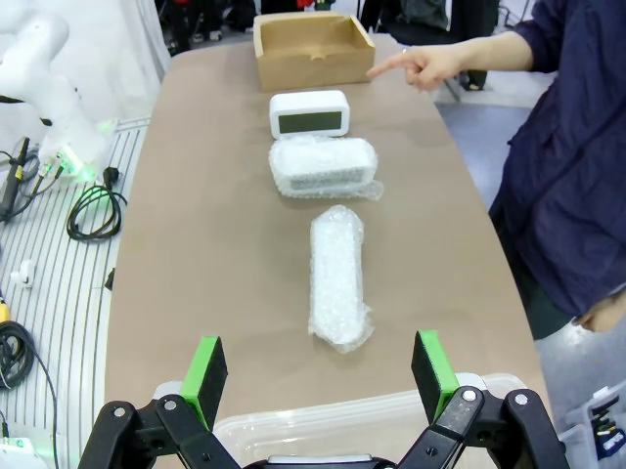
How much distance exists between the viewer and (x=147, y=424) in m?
0.089

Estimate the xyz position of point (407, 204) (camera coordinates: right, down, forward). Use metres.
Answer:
(0.148, -0.058, 0.546)

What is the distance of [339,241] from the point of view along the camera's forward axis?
16.56 inches

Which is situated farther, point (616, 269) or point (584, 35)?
point (616, 269)

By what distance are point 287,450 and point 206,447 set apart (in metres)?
0.345

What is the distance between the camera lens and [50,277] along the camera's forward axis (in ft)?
2.080

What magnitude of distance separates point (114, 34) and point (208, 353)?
1.934 metres

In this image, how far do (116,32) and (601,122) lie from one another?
1944 millimetres

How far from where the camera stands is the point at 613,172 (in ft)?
1.156

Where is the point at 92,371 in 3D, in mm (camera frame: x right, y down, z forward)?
(-402, 238, 536)

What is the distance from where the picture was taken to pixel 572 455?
37.04 inches

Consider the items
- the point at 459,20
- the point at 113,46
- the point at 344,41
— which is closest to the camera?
the point at 344,41

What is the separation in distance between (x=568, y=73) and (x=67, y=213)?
1036 mm

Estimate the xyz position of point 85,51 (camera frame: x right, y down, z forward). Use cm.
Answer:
(-119.4, -100.2, 141.6)

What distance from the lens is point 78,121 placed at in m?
0.706

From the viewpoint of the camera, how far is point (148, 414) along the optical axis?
0.305ft

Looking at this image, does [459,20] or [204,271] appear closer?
[204,271]

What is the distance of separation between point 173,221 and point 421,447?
530 mm

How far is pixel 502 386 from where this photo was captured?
1.001 feet

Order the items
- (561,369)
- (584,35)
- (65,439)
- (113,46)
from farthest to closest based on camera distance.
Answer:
1. (113,46)
2. (561,369)
3. (65,439)
4. (584,35)

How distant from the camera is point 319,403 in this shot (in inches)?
15.64

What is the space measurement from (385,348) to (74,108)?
2.746ft

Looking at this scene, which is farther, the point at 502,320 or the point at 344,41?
the point at 344,41
